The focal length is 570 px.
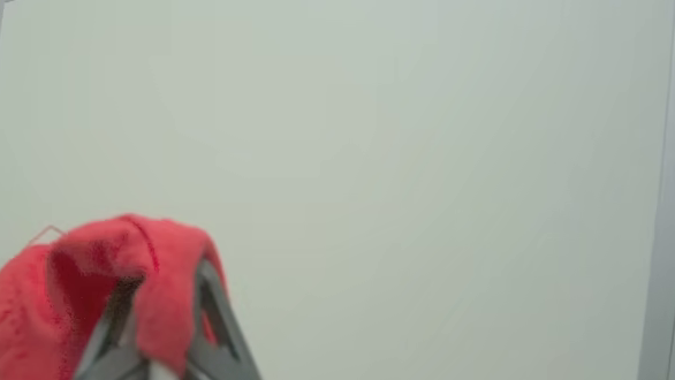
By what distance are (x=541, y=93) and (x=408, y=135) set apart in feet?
0.410

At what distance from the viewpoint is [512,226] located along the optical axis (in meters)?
0.594

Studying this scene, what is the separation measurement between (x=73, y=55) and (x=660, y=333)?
82.2cm

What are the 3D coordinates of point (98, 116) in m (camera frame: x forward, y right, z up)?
(0.809, -0.355, 0.116)

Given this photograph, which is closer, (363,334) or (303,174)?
(363,334)

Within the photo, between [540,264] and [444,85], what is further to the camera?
[444,85]

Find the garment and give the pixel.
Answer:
(17,329)

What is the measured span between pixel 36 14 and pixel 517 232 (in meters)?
0.815

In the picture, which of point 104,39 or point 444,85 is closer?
point 444,85

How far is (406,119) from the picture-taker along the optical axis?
0.653 m

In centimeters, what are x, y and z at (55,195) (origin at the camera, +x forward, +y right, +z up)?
(80.9, -43.1, -0.2)

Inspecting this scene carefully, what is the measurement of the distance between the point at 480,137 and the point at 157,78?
0.435 m

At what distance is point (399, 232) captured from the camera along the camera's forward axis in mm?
628

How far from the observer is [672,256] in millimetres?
548

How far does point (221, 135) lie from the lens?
729 millimetres

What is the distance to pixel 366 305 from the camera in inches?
24.41

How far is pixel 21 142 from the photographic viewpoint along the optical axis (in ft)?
2.807

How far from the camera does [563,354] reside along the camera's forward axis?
1.817 feet
